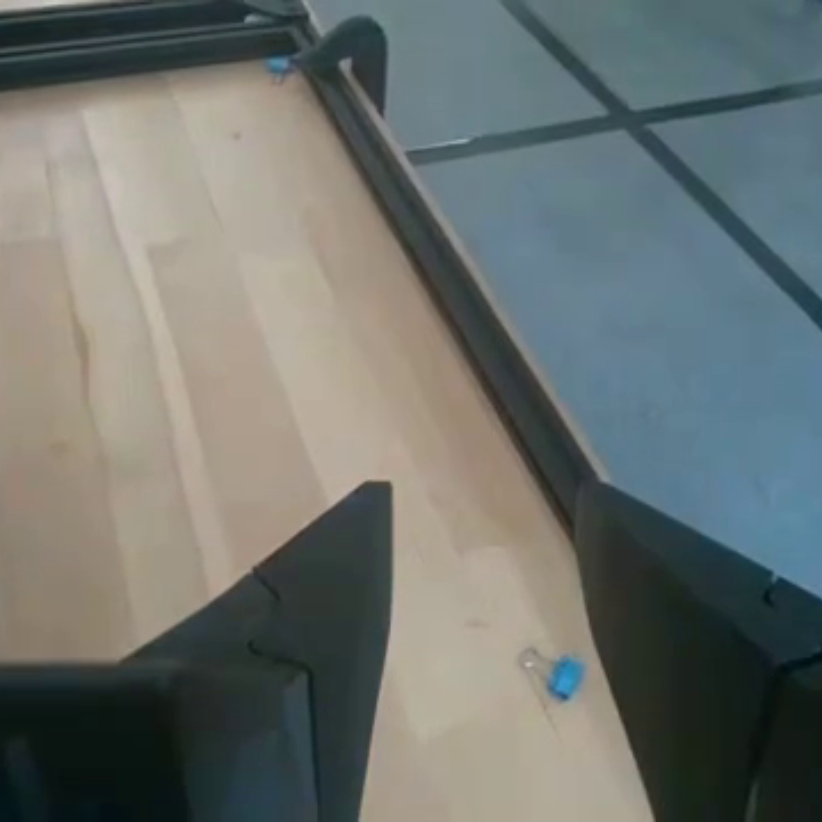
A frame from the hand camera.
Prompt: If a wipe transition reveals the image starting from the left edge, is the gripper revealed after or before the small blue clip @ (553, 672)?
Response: before

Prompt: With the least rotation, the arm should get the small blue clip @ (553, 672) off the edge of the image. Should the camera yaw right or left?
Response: left

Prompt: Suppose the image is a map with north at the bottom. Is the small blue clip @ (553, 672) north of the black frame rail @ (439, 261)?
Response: yes

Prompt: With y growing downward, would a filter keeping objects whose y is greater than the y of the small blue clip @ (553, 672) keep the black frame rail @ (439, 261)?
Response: no

